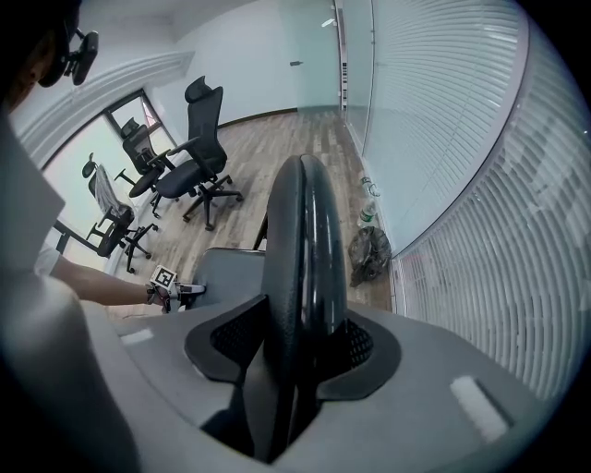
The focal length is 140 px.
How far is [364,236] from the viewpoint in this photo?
0.74 m

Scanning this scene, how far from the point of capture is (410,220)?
1.798ft

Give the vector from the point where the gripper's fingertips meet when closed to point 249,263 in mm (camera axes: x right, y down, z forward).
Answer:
(-165, 55, 362)

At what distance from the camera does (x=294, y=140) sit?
1.63m

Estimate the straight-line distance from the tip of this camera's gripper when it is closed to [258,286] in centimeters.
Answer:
36.4

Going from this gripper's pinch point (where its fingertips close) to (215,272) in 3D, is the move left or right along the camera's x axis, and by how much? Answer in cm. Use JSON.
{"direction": "left", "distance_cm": 30.3}

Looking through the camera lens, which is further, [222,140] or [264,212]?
[222,140]

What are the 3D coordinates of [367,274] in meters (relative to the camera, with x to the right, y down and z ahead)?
(0.389, 0.238, 0.724)

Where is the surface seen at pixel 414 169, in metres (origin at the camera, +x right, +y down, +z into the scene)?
(0.513, -0.282, 0.479)

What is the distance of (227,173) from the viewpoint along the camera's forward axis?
1.47m

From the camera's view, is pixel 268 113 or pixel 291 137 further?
pixel 268 113

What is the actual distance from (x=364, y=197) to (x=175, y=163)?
323.2cm

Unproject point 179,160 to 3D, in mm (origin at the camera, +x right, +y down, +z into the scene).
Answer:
(-2321, -1421, 2035)

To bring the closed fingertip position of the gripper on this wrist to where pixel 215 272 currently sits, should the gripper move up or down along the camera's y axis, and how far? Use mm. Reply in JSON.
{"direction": "down", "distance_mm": 96}

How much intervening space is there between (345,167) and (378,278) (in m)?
1.05

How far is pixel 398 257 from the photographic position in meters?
0.66

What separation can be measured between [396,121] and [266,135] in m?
1.89

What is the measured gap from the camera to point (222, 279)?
0.45 m

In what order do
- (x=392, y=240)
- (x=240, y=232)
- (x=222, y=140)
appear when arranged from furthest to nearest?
(x=222, y=140) → (x=240, y=232) → (x=392, y=240)

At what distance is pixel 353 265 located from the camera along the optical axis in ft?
2.43

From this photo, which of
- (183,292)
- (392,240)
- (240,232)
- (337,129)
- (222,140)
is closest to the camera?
(183,292)

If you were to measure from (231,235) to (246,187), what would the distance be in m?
0.54

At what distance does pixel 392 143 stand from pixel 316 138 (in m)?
1.25

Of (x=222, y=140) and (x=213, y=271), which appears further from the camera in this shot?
(x=222, y=140)

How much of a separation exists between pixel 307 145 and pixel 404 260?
5.220 ft

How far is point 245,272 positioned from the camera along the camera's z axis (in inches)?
17.87

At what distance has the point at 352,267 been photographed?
2.475ft
